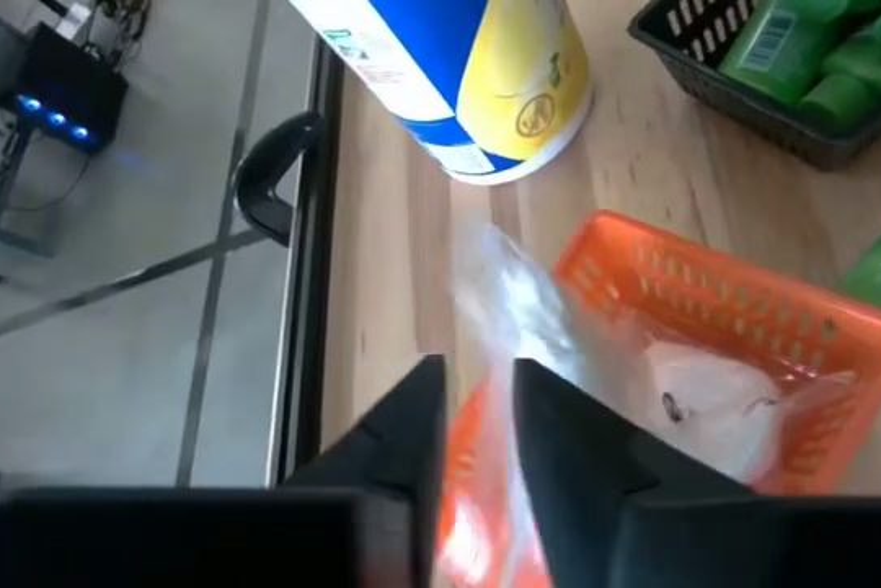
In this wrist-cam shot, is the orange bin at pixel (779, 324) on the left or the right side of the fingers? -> right
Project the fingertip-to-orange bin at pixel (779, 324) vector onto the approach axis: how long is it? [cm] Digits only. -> 7.1
